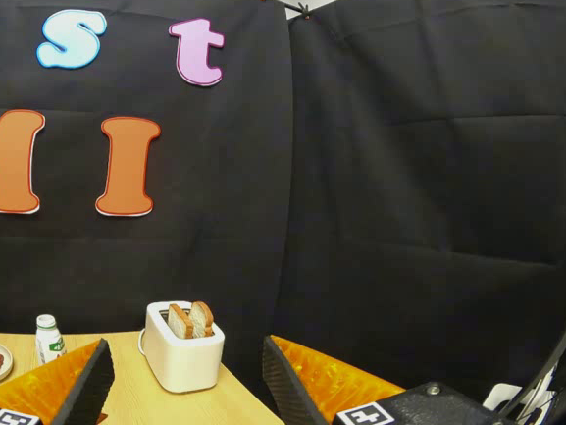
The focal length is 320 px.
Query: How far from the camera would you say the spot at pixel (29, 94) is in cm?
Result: 58.6
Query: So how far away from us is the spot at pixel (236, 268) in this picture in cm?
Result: 107.2
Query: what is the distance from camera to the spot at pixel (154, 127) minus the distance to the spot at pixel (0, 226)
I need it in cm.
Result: 24.9
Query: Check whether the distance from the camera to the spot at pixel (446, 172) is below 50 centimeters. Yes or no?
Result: no
